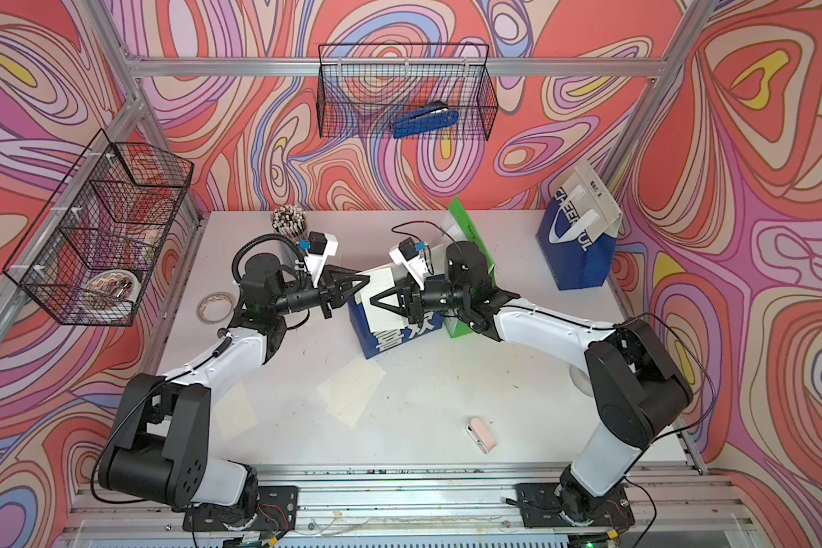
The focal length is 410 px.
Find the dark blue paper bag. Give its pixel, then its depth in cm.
(572, 254), 95.8 cm
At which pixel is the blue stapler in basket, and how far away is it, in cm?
(437, 115), 90.1 cm
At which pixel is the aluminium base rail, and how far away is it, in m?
(411, 517), 0.743 m
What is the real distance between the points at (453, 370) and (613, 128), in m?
0.737
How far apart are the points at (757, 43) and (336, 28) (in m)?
0.768
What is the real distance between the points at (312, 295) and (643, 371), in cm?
49.8
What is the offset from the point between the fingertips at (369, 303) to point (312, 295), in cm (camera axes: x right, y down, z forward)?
-10.0, -2.2, -7.2
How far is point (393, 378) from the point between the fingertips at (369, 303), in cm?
22.0
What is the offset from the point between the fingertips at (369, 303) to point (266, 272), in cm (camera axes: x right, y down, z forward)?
-16.4, -6.5, -13.8
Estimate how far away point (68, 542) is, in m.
0.728
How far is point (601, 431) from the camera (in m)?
0.549
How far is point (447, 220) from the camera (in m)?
0.916
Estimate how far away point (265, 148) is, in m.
1.094
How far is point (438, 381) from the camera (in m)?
0.906
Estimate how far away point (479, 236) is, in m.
0.822
